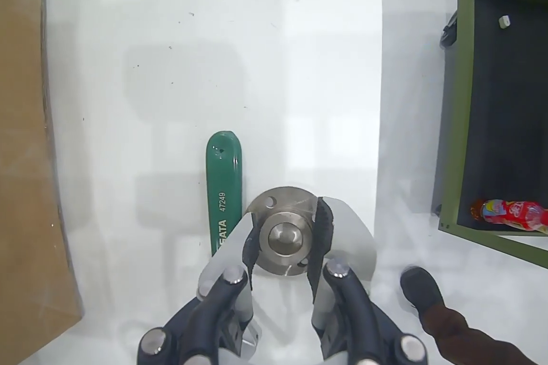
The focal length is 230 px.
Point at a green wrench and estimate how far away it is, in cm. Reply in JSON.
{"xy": [223, 151], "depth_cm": 13.7}
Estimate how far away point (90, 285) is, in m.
0.165
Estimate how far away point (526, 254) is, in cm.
38.1
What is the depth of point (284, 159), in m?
0.144
